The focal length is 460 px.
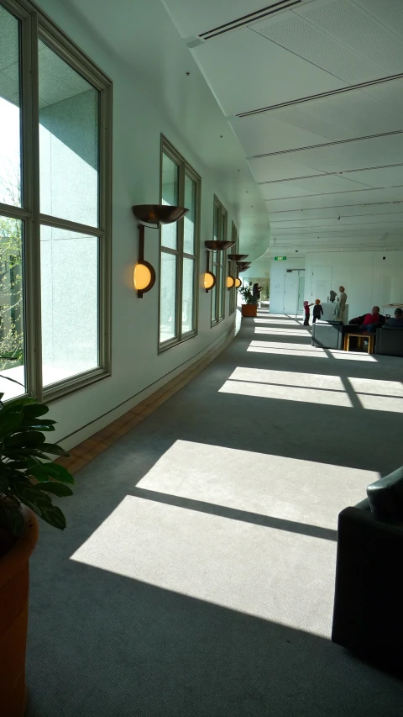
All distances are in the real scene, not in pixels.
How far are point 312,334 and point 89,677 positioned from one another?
10506 mm

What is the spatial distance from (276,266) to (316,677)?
2464cm

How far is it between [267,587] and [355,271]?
20.4m

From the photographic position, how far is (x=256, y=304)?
2233 cm

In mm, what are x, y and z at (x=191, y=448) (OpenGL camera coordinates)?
(-87, -811, -4156)

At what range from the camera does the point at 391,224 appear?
13.3 meters

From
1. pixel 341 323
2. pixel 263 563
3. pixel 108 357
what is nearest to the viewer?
pixel 263 563

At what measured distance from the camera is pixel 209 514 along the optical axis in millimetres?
2941

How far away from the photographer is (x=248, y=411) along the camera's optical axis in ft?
17.9

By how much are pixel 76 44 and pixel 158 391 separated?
12.7 ft

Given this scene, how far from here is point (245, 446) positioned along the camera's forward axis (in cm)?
423

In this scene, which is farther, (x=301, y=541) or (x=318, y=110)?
(x=318, y=110)

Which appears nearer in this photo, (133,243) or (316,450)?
(316,450)

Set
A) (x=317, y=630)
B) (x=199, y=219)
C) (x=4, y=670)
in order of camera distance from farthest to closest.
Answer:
(x=199, y=219) > (x=317, y=630) > (x=4, y=670)

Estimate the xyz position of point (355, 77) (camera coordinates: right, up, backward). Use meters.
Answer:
(1.45, 2.63, -4.32)

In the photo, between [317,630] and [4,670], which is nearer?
[4,670]

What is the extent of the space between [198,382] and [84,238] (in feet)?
11.0

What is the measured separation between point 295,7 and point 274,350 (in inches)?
316

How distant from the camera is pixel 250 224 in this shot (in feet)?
49.0

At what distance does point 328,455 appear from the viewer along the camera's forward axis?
408 cm

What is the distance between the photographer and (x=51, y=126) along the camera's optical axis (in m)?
3.54

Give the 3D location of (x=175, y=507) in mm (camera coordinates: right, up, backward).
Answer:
(-173, -972, -3010)

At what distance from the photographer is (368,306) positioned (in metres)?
20.8
